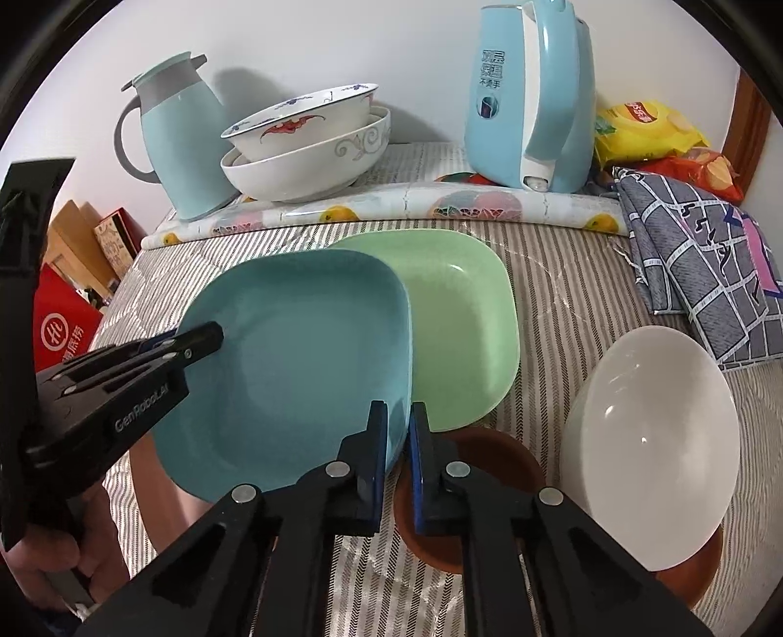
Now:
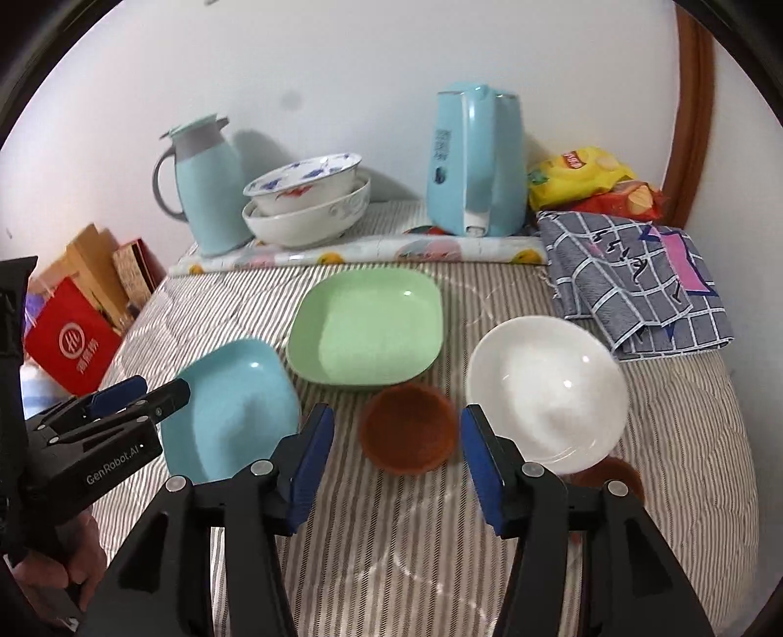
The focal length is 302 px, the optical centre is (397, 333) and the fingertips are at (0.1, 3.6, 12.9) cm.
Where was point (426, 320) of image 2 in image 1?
[489, 309]
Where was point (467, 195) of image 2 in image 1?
[533, 134]
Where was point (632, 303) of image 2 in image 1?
[735, 308]
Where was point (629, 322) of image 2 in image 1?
[735, 335]
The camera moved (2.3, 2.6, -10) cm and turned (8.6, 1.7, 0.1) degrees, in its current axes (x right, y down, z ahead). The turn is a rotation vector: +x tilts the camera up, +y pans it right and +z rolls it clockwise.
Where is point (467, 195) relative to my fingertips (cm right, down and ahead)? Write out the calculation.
Same point in image 1: (533, 134)
Lens distortion: too large to triangulate
Depth ≈ 30.0 cm
Right of the camera ≈ 7.6 cm
Down from the camera ≈ -15.1 cm
Offset = (right, down, depth) - fingertips = (7.6, -15.1, 30.0) - (0.1, 3.6, 12.9) = (7.5, -18.7, 17.1) cm
If I closed now, would that point be between the fingertips? no
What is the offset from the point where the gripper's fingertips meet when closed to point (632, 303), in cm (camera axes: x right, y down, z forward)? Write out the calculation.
Same point in image 1: (735, 308)
Lens distortion: too large to triangulate
Depth ≈ 21.7 cm
Right of the camera ≈ 21.8 cm
Down from the camera ≈ -2.9 cm
Offset = (right, down, depth) - fingertips = (21.8, -2.9, 21.7) - (0.1, 3.6, 12.9) = (21.7, -6.5, 8.8) cm
If I closed now, would that point be between the fingertips? no
